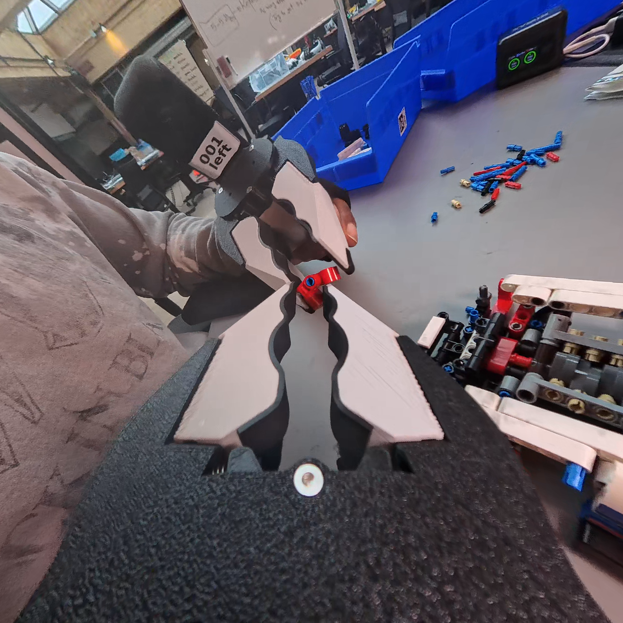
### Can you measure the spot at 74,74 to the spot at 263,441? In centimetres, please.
776.3cm

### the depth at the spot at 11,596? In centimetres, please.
14.5cm

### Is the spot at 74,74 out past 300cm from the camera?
Yes

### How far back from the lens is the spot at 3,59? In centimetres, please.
401.2cm

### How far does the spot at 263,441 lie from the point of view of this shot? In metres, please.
0.071m

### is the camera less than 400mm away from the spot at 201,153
Yes

